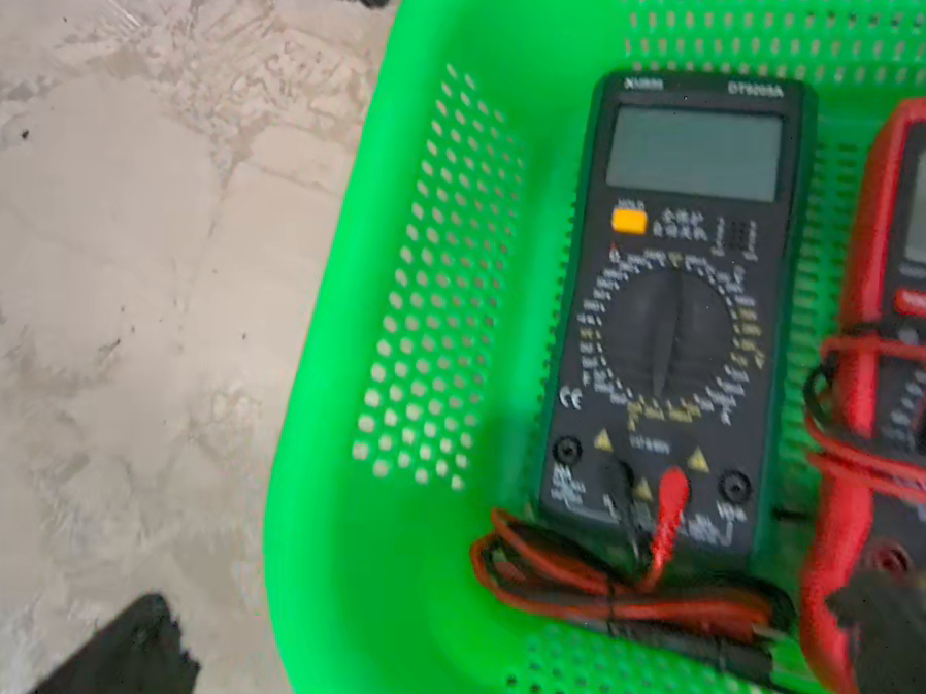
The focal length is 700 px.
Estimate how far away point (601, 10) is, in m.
0.28
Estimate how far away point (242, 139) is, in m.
0.37
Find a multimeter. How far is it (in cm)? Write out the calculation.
Pixel: (695, 173)
Edge pixels: (651, 527), (699, 75)
Size in pixels = sqrt((699 - 651)^2 + (527 - 75)^2) = 455 px
Actual size: about 16.0 cm
Distance from the camera = focal length * actual size / size in pixels = 700 * 16.0 / 455 = 24.6 cm
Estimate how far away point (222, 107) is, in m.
0.38
